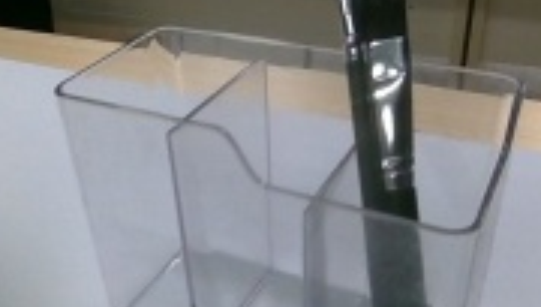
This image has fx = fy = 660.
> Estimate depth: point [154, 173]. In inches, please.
7.5
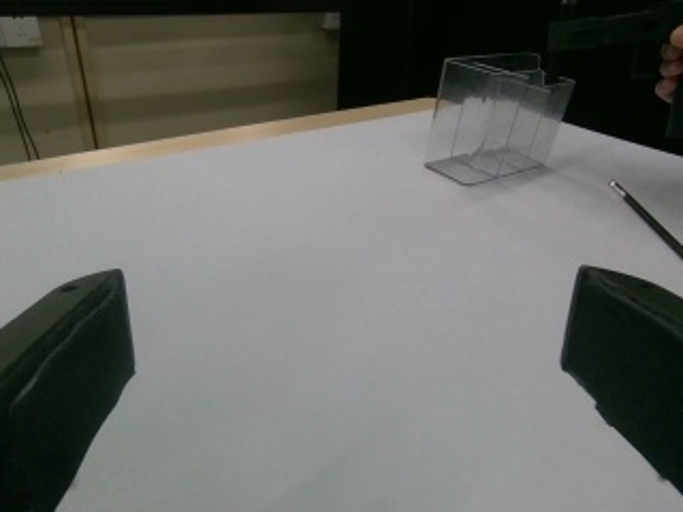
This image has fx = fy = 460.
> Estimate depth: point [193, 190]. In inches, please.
14.7
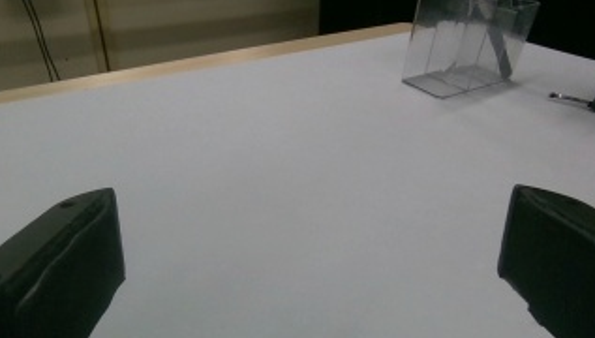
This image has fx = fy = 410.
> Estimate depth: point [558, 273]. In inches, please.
3.1
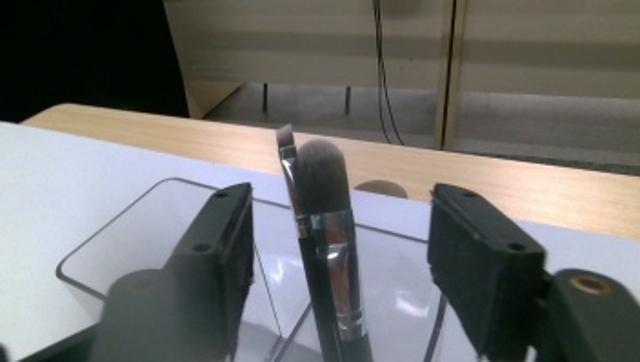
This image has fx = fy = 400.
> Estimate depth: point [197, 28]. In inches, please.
61.3
